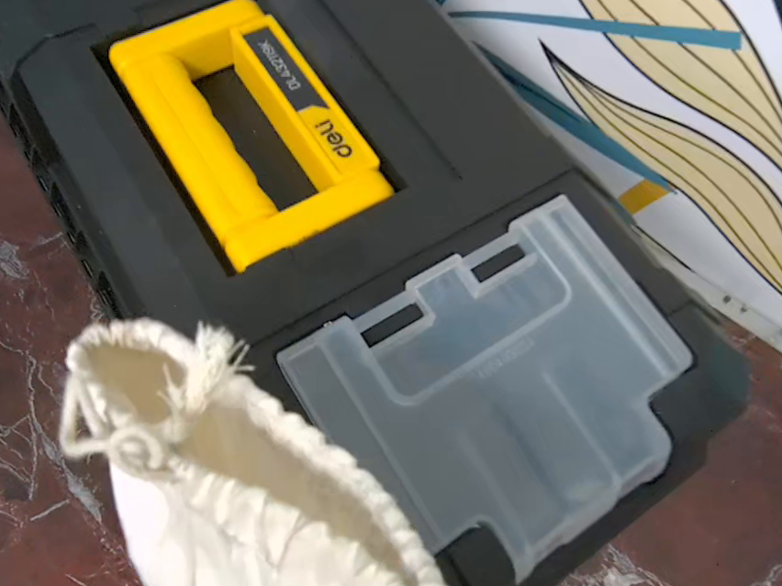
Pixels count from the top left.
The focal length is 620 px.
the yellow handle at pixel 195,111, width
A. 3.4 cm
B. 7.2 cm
B

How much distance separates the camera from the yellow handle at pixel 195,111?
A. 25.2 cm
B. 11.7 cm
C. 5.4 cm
A

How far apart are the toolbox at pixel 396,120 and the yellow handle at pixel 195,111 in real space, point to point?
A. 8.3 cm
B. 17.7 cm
A

